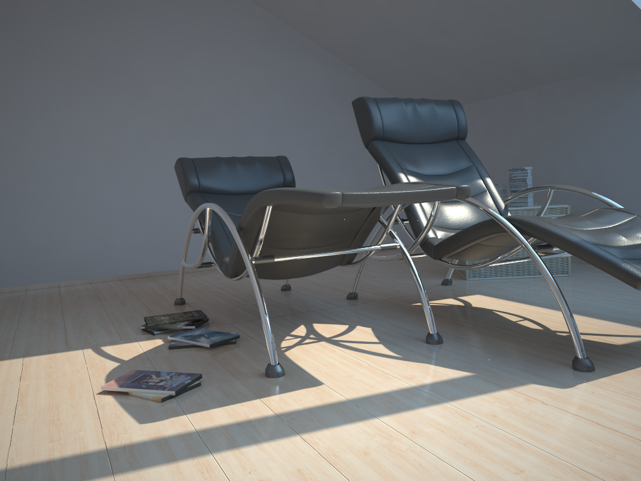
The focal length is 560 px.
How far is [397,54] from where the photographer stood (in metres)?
5.22

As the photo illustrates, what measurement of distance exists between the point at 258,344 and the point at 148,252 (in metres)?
2.82

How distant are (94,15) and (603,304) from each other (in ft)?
14.8

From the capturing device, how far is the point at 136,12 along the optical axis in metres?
4.91

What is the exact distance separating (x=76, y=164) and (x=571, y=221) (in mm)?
4006

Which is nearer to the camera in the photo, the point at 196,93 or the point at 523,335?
the point at 523,335

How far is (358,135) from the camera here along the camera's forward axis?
597cm

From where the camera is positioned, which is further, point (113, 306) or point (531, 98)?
point (531, 98)

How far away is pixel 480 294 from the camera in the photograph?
3.49 meters

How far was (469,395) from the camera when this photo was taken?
72.0 inches

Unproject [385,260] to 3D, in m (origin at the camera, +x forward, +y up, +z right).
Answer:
(3.15, -0.12, 0.37)

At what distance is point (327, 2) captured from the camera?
4.85m

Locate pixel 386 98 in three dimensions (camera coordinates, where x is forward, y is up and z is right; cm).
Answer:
(336, 86, 40)

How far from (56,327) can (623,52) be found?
4.19 metres

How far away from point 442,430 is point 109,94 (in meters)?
4.33

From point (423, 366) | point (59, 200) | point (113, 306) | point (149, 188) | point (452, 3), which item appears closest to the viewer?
point (423, 366)

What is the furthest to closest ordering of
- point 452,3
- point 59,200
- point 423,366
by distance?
point 59,200
point 452,3
point 423,366

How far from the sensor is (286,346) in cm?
254

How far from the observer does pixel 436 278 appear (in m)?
4.19

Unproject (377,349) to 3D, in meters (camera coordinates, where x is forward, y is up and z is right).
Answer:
(2.41, -0.47, 0.25)

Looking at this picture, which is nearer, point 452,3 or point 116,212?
point 452,3

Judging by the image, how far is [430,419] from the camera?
1654mm

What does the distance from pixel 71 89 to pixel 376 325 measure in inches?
138
